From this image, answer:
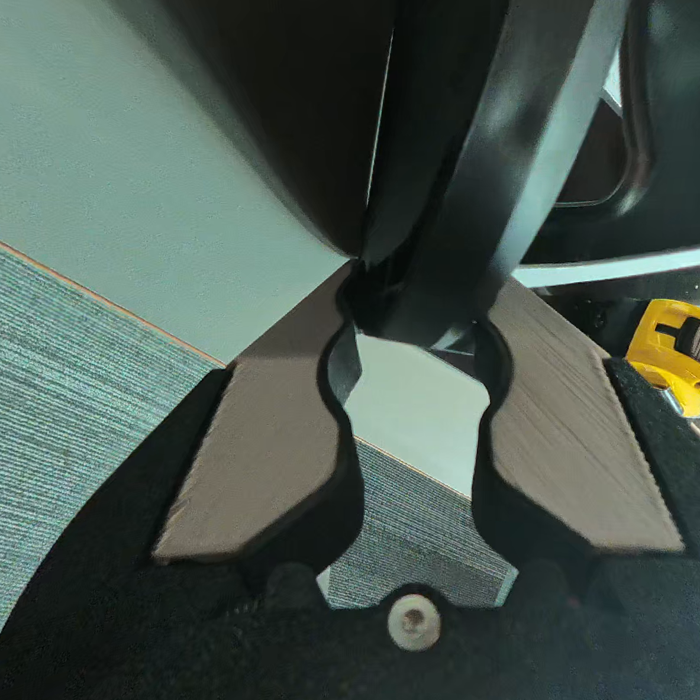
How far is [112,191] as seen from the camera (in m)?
0.163

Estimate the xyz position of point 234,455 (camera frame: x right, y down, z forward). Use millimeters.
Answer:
(-17, 16, 81)

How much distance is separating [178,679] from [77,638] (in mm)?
16

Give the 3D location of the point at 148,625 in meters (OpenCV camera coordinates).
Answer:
(-0.022, 0.031, 0.061)

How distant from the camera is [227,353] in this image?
18.8 cm

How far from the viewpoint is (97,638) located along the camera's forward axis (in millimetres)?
61

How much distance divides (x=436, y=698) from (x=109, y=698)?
1.24 inches

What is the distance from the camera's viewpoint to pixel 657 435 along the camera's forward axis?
0.074m

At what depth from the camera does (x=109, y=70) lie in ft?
0.516

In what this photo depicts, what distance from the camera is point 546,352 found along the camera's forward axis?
0.094 meters

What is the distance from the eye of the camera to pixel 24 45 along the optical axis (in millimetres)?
147

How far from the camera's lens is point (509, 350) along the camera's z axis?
96 mm

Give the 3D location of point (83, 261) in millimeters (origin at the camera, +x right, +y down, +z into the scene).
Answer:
(-80, -29, 161)

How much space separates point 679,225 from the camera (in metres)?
0.106
